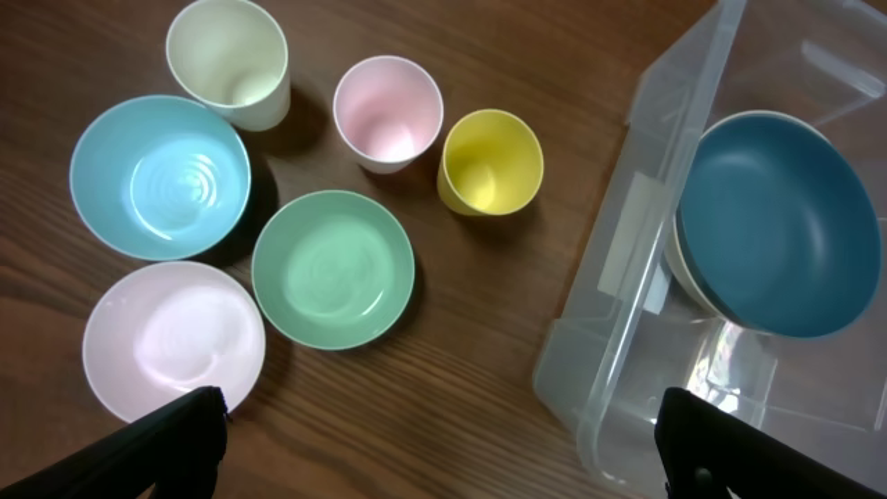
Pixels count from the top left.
Prompt: For a narrow frame that holds only half the photo, right or left, which half should go in so the part of the container @ column 786, row 56 is included?
Response: right

Prompt: Suppose the left side of the image were blacked out. Would the light blue bowl @ column 158, row 161 be hidden?
Response: yes

